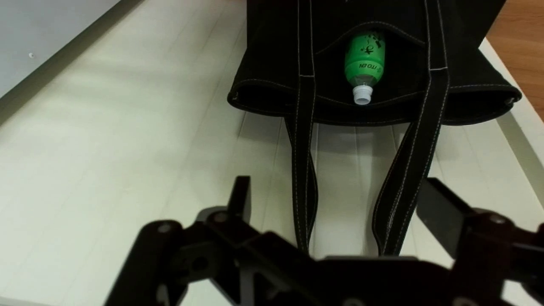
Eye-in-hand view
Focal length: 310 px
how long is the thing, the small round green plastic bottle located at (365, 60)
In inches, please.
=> about 4.7 in
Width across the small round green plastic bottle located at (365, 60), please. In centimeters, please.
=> about 6.3 cm
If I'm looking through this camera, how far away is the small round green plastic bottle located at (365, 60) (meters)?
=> about 0.500 m
